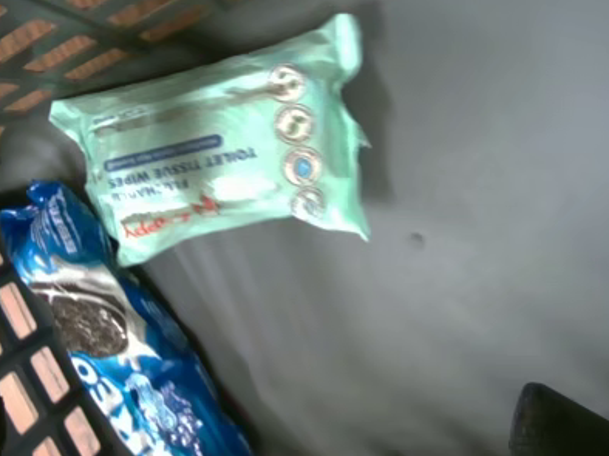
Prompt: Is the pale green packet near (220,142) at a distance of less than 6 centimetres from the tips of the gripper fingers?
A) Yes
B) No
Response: B) No

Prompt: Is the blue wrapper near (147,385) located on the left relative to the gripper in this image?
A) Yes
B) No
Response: A) Yes

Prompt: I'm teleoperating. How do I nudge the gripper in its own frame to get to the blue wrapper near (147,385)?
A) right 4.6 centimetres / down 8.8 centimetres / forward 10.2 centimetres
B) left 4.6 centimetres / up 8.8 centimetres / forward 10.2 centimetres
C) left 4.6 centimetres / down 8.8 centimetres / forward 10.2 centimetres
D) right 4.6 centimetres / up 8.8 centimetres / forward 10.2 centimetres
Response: C) left 4.6 centimetres / down 8.8 centimetres / forward 10.2 centimetres

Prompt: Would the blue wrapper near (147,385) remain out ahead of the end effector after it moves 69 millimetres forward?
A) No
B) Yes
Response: B) Yes

